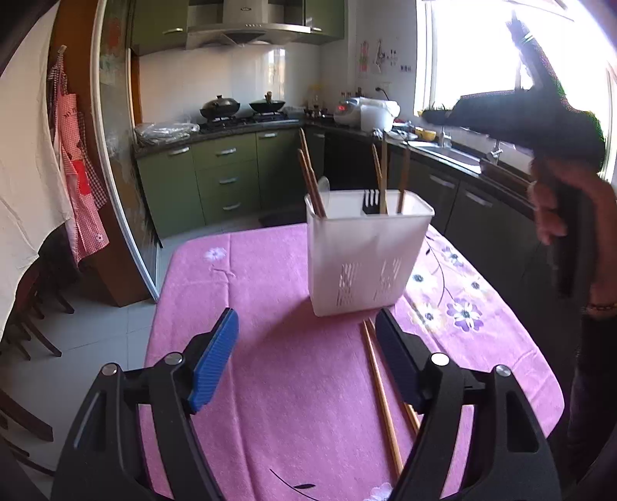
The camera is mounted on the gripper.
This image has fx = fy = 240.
[request] How far away does the black fork seen at <371, 202> sit from the point where this was shot?
(a) 0.283 m
(b) 0.176 m
[reply] a
[request] Which object, the white holder seen at <366, 254> or the spot at <319, 452>, has more distance to the camera?
(a) the spot at <319, 452>
(b) the white holder seen at <366, 254>
[reply] b
[request] Of the two, the spot at <320, 342> and the pink tablecloth seen at <270, 385>, which is closest to the camera?
(a) the pink tablecloth seen at <270, 385>
(b) the spot at <320, 342>
[reply] a
[request] Depth to the spot at <149, 328>, please.
(a) 1.064 m
(b) 2.055 m
(c) 0.551 m
(d) 3.969 m
[reply] a
[request] depth from camera for the spot at <373, 57>
(a) 0.634 m
(b) 1.388 m
[reply] b
